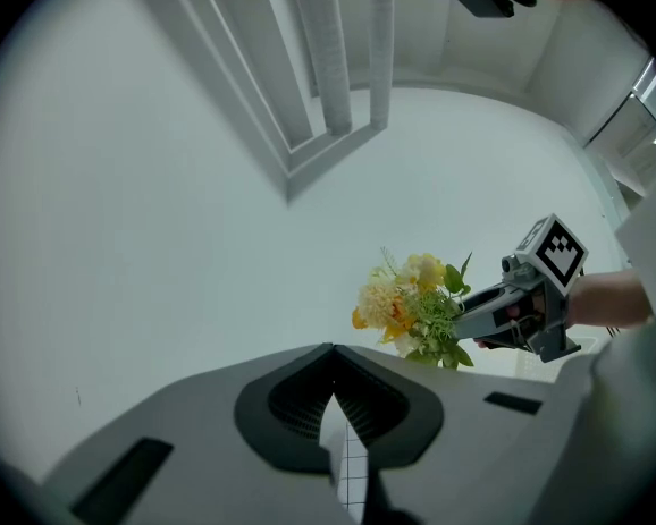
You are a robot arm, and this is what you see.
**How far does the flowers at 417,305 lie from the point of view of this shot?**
The flowers at 417,305 lies at roughly 17.9 centimetres from the camera.

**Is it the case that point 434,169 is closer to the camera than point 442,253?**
nope

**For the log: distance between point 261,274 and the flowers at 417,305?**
The Euclidean distance from point 261,274 to the flowers at 417,305 measures 42.0 centimetres.

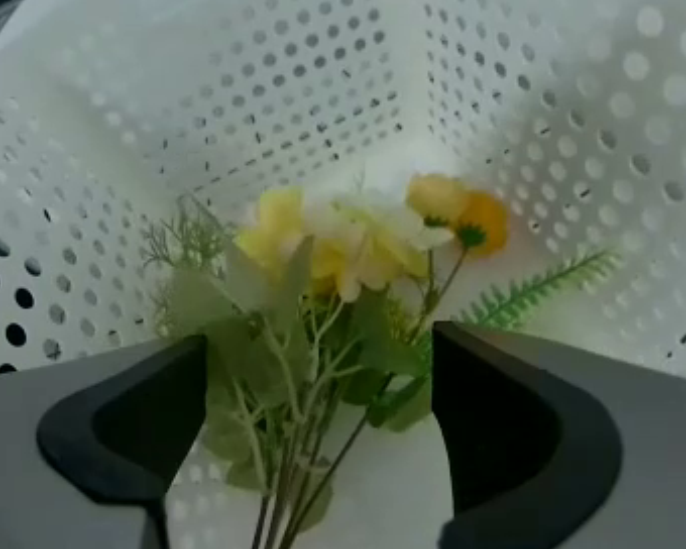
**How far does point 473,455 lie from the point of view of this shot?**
Point 473,455 lies at roughly 7.6 centimetres from the camera.

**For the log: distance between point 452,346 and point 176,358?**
The Euclidean distance from point 452,346 to point 176,358 measures 6.8 centimetres.

